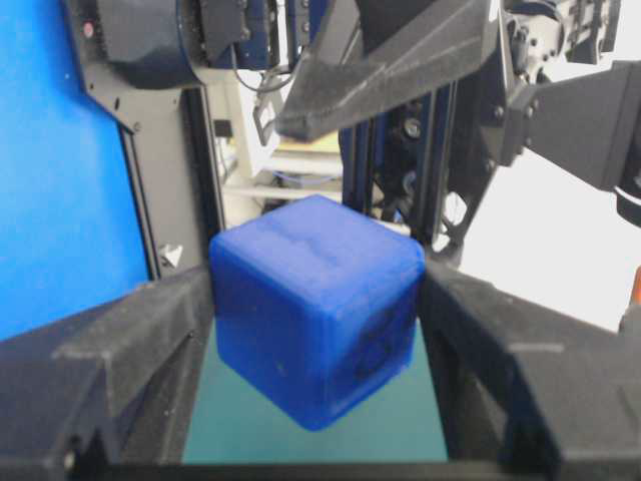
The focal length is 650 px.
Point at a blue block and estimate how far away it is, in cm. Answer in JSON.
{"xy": [316, 285], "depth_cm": 13.4}
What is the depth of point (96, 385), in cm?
8.9
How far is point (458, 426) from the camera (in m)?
0.124
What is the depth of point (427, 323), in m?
0.145
